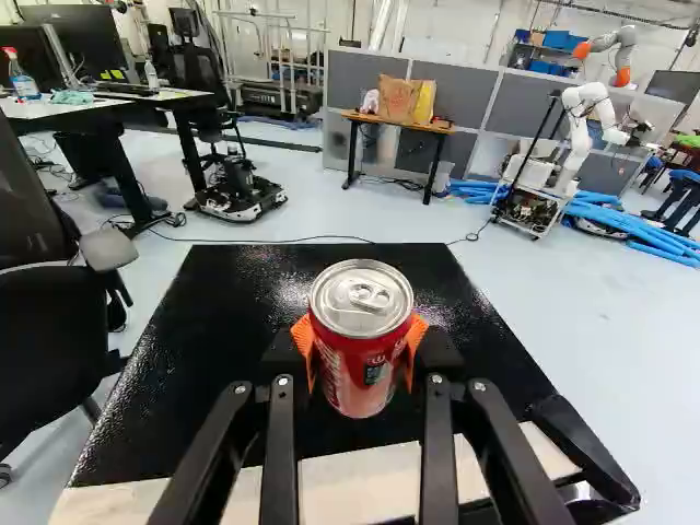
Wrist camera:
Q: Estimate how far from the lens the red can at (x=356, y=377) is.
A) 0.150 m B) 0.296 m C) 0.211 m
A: A
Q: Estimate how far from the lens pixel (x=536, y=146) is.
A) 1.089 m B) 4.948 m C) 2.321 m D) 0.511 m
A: C
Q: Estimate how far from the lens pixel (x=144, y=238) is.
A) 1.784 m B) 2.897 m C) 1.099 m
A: A
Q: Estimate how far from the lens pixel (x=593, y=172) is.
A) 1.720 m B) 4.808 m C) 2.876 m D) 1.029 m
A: C
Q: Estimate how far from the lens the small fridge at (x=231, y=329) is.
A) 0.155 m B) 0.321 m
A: B
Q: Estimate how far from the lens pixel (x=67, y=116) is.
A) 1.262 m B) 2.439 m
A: A
